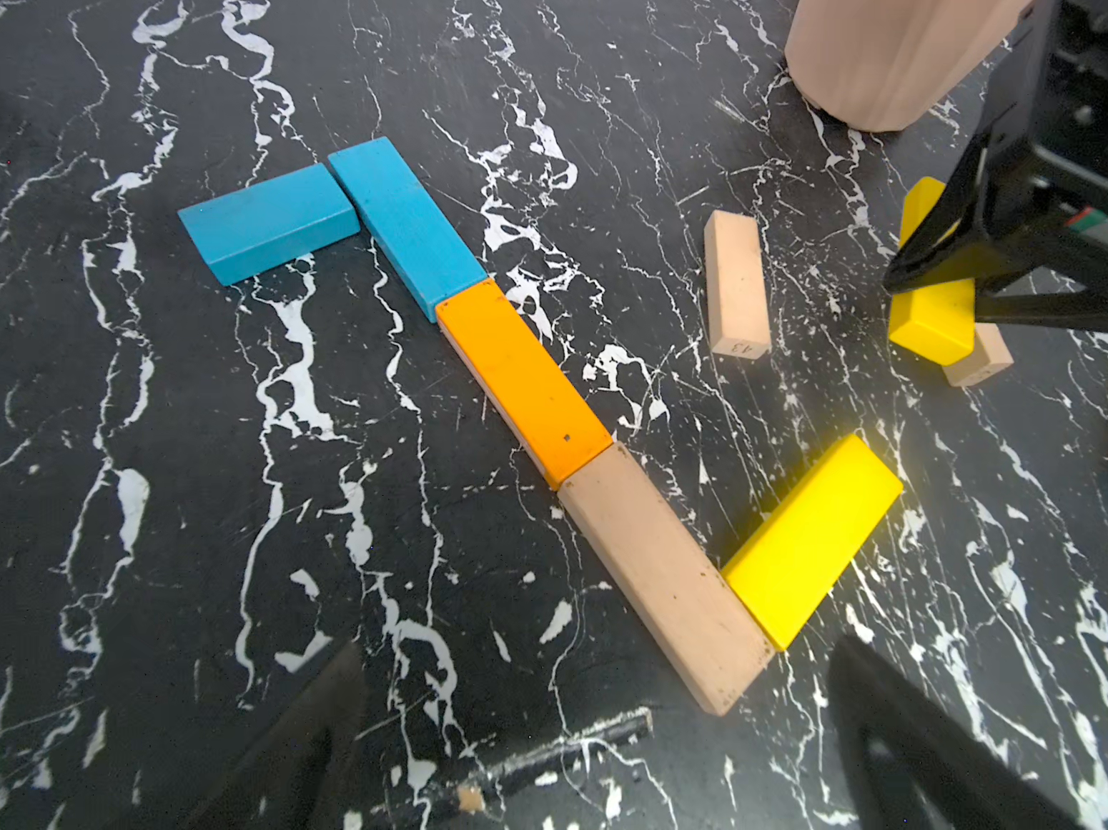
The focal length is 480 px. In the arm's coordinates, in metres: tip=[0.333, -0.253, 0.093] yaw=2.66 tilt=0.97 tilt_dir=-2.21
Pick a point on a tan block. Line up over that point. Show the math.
Tan block: pixel (704, 628)
Going straight down, the gripper lands at: (545, 661)
Error right in the picture ~ 0.052 m
Error up in the picture ~ 0.009 m
Picture right, in the arm's axes = (cos(yaw), sin(yaw)) = (cos(2.66), sin(2.66)) = (-0.886, 0.463)
Picture up, in the arm's axes = (-sin(yaw), cos(yaw)) = (-0.463, -0.886)
Move = error right * picture right + error up * picture up = 0.052 * (-0.886, 0.463) + 0.009 * (-0.463, -0.886) = (-0.050, 0.016) m
Goal = tip + move = (0.333, -0.253) + (-0.050, 0.016) = (0.283, -0.237) m
Distance to move = sqrt((-0.050)**2 + 0.016**2) = 0.052 m
Lined up to begin with (within 0.02 m)? 0.052 >= 0.02, so no
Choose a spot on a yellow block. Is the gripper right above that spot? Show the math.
Yellow block: pixel (785, 569)
Going straight down, the gripper lands at: (545, 661)
Error right in the picture ~ 0.085 m
Error up in the picture ~ 0.027 m
Picture right, in the arm's axes = (cos(yaw), sin(yaw)) = (cos(2.66), sin(2.66)) = (-0.886, 0.463)
Picture up, in the arm's axes = (-sin(yaw), cos(yaw)) = (-0.463, -0.886)
Move = error right * picture right + error up * picture up = 0.085 * (-0.886, 0.463) + 0.027 * (-0.463, -0.886) = (-0.088, 0.015) m
Goal = tip + move = (0.333, -0.253) + (-0.088, 0.015) = (0.245, -0.238) m
Distance to move = sqrt((-0.088)**2 + 0.015**2) = 0.089 m
Lined up (within 0.02 m)? 0.089 >= 0.02, so no
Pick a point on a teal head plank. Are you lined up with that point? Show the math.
Teal head plank: pixel (432, 260)
Going straight down, the gripper lands at: (545, 661)
Error right in the picture ~ -0.058 m
Error up in the picture ~ 0.143 m
Picture right, in the arm's axes = (cos(yaw), sin(yaw)) = (cos(2.66), sin(2.66)) = (-0.886, 0.463)
Picture up, in the arm's axes = (-sin(yaw), cos(yaw)) = (-0.463, -0.886)
Move = error right * picture right + error up * picture up = -0.058 * (-0.886, 0.463) + 0.143 * (-0.463, -0.886) = (-0.015, -0.154) m
Goal = tip + move = (0.333, -0.253) + (-0.015, -0.154) = (0.318, -0.407) m
Distance to move = sqrt((-0.015)**2 + (-0.154)**2) = 0.155 m
Lined up (within 0.02 m)? 0.155 >= 0.02, so no
